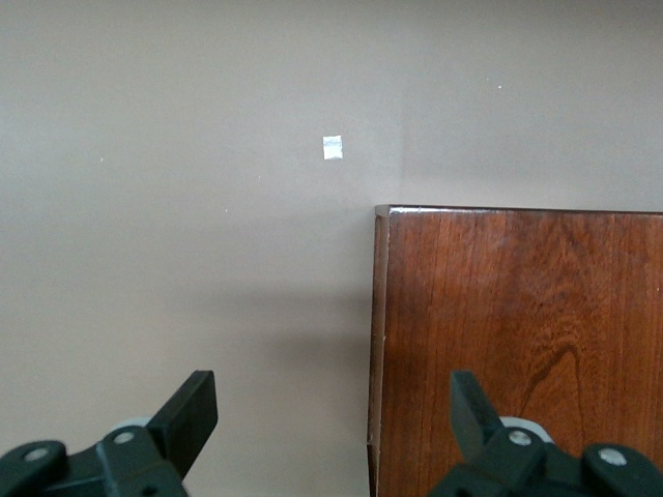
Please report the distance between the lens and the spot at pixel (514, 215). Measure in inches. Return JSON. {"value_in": 12.9}
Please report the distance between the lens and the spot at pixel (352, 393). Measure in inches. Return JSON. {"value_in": 22.4}
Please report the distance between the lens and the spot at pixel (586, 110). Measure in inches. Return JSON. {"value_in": 20.2}
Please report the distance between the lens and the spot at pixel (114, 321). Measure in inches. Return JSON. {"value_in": 22.4}
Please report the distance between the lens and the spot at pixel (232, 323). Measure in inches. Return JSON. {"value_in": 22.2}
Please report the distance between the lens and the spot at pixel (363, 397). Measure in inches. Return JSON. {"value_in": 22.4}
